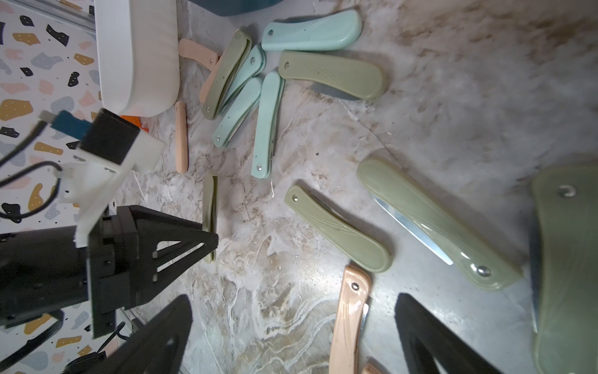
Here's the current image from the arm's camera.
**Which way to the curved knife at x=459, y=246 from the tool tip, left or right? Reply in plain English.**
Right, no doubt.

